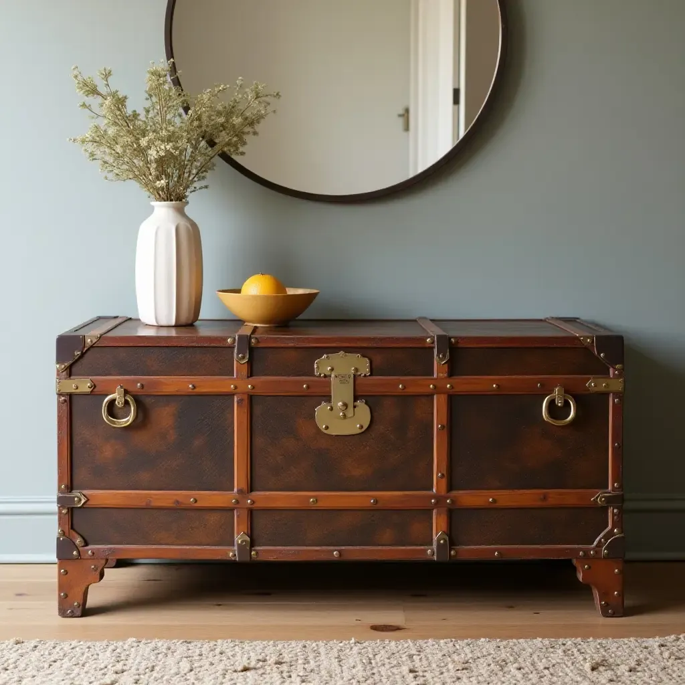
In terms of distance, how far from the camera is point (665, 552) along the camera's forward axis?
2686mm

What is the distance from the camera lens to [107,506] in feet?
7.19

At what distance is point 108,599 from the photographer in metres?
2.36

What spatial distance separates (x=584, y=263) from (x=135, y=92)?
1403mm

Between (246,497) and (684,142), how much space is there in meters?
1.64

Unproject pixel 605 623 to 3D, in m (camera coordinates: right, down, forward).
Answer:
(0.66, 0.70, 2.21)

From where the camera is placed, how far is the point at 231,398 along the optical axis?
7.17ft

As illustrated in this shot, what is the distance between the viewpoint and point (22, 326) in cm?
262

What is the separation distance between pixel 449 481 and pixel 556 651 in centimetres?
46

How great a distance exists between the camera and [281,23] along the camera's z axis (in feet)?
8.23

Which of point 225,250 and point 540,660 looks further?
point 225,250

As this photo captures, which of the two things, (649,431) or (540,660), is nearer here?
(540,660)

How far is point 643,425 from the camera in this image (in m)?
2.67

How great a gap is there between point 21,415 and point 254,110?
1.13 meters

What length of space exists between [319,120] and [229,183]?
1.05 ft

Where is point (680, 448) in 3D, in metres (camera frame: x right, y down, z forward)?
(1.03, 0.32, 2.68)

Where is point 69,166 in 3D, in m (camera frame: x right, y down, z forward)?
(-0.79, -0.51, 2.57)

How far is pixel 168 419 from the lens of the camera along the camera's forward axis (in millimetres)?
2186

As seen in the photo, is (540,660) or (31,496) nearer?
(540,660)

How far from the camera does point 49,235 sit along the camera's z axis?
2.59m

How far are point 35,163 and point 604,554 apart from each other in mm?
1905
